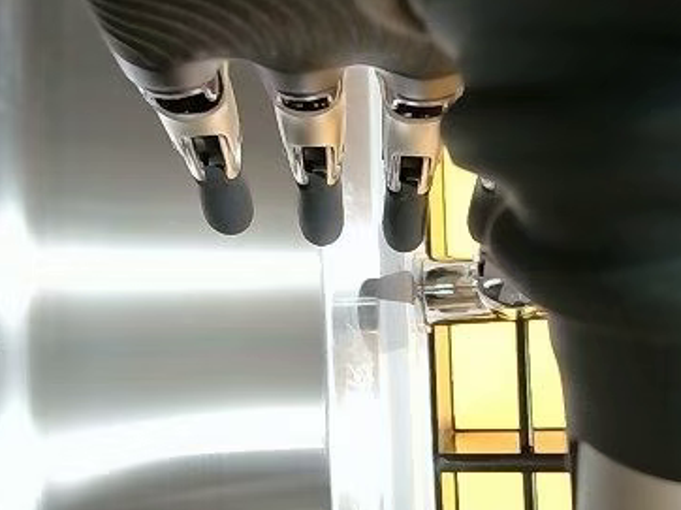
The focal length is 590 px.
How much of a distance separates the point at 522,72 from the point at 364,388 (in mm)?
295

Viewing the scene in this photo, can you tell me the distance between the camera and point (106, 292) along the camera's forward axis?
1.367 feet

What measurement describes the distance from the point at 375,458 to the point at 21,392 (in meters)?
0.254

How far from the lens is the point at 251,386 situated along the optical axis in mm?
386

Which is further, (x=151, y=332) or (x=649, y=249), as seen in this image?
(x=151, y=332)

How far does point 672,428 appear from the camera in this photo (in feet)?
0.193

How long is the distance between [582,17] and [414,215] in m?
0.139

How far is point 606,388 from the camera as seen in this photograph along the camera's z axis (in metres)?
0.063

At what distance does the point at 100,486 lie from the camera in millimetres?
392

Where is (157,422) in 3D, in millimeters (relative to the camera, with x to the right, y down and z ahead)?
(-126, 115, 395)

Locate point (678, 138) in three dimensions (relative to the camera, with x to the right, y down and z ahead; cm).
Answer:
(2.9, -1.0, 5.1)

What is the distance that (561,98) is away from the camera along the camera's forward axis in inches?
2.22

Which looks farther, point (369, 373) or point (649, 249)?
point (369, 373)

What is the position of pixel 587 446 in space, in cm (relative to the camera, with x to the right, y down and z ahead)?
(3.0, 2.3, 6.7)

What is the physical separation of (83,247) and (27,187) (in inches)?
2.18

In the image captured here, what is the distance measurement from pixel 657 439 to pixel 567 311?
1.7cm

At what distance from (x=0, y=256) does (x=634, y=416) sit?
438mm

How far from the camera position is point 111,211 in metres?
0.427

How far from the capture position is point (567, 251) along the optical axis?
2.38 inches

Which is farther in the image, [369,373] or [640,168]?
[369,373]

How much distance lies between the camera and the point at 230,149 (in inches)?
6.59
